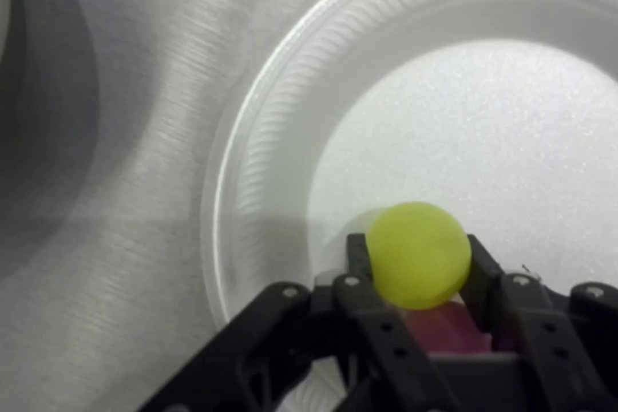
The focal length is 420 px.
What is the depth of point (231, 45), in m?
0.174
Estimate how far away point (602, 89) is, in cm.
17.6
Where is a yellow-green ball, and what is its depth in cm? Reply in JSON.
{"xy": [419, 250], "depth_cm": 15.1}
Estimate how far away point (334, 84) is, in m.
0.163
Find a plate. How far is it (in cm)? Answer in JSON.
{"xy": [498, 109], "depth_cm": 17.7}
